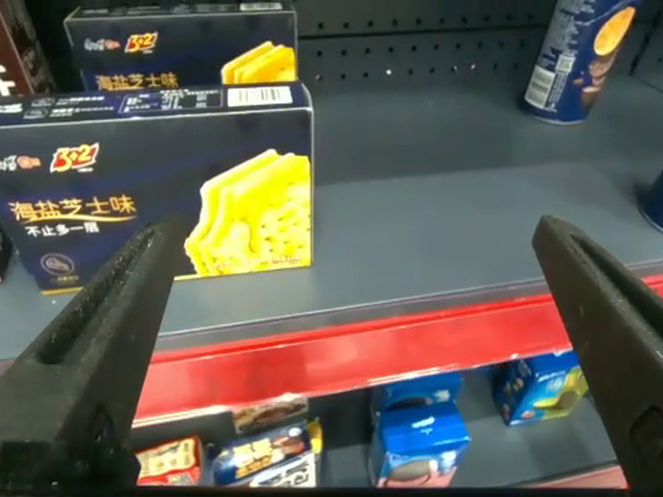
Prompt: Now determine: the surface at 529,424 or the surface at 340,334, which is farther from the camera?
Response: That's the surface at 529,424.

Prompt: is the camera less than 300 mm away from the surface at 531,384
Answer yes or no.
Response: no

Prompt: For this photo, is the surface at 395,256 or the surface at 274,322 closer to the camera?
Response: The surface at 274,322 is in front.

Prompt: Need to know the nearer one: the surface at 7,53 or the surface at 122,402.
Response: Looks like the surface at 122,402.

Prompt: How far off is the surface at 122,402 from the surface at 395,256 in millimetres?
Response: Just about 235 mm.

